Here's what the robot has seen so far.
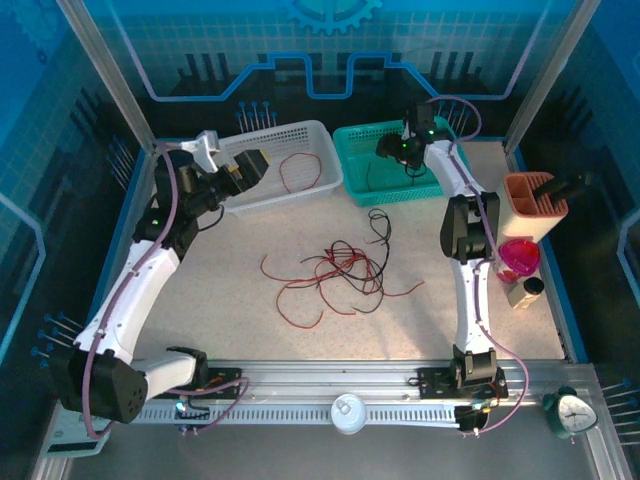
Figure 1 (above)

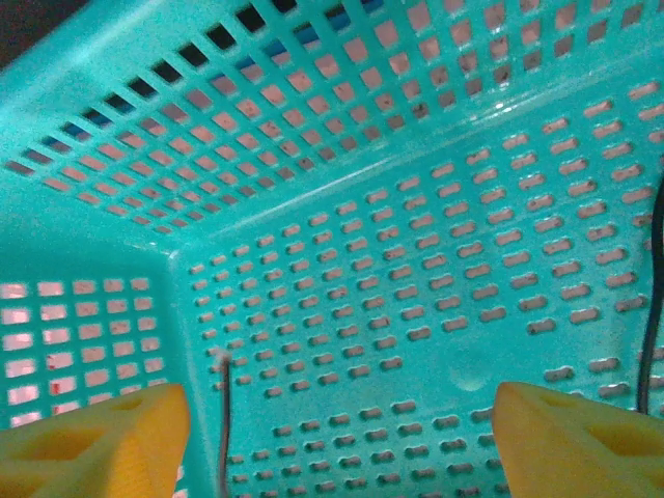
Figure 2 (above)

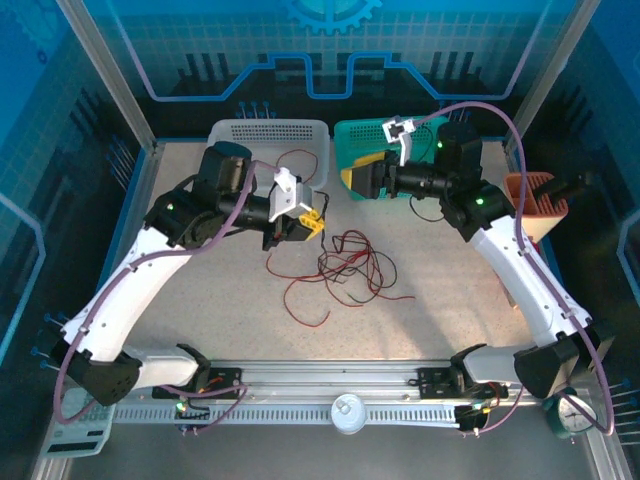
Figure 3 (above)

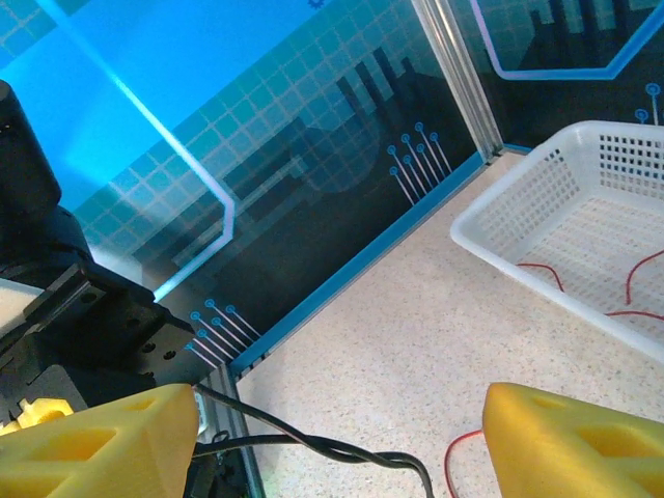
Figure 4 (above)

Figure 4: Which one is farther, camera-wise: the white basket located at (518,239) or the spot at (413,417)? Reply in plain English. Comparing how far the white basket located at (518,239) and the spot at (413,417) are from the camera, the farther is the white basket located at (518,239).
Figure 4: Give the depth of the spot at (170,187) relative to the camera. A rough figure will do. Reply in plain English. Looking through the camera, the spot at (170,187) is about 677 mm away.
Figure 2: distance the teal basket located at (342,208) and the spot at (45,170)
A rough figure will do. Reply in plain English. The vector from the teal basket located at (342,208) to the spot at (45,170) has a length of 119 mm.
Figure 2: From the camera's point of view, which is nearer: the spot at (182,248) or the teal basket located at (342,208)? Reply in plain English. Of the spot at (182,248) and the teal basket located at (342,208), the shallower in depth is the teal basket located at (342,208).
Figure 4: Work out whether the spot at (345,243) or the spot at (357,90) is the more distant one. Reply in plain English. Measured from the camera, the farther of the spot at (345,243) and the spot at (357,90) is the spot at (345,243).
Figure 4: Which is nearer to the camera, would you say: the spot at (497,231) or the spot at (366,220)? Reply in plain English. In the depth comparison of the spot at (497,231) and the spot at (366,220), the closer one is the spot at (497,231).
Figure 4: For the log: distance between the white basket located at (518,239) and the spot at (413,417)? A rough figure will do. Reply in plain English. The straight-line distance between the white basket located at (518,239) and the spot at (413,417) is 303 mm.
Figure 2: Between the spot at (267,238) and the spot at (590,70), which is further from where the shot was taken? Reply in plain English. In terms of distance to the camera, between the spot at (590,70) and the spot at (267,238) the larger belongs to the spot at (267,238).
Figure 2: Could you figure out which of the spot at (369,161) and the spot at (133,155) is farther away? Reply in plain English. Of the pair the spot at (369,161) and the spot at (133,155), the one farther out is the spot at (369,161).
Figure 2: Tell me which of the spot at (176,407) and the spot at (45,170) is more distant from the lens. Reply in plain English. Of the spot at (176,407) and the spot at (45,170), the one with the larger depth is the spot at (45,170).
